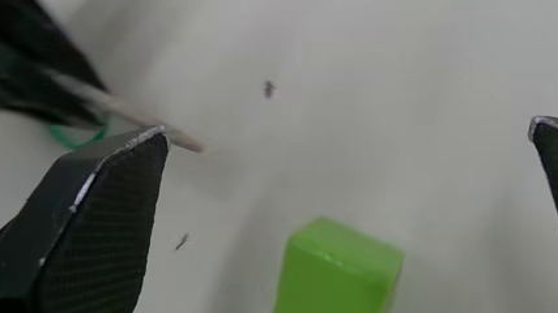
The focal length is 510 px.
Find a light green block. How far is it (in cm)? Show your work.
Location: (341, 273)
Endpoints: (283, 261), (388, 305)
Apparent size = √((388 - 283)² + (305 - 261)²) = 114 px
Physical size ≈ 2.9 cm
Distance from the camera = focal length · physical size / apparent size = 510 · 2.9 / 114 = 13.0 cm
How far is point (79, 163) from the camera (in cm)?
7.4
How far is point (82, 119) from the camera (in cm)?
15.4
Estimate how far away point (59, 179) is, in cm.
7.0
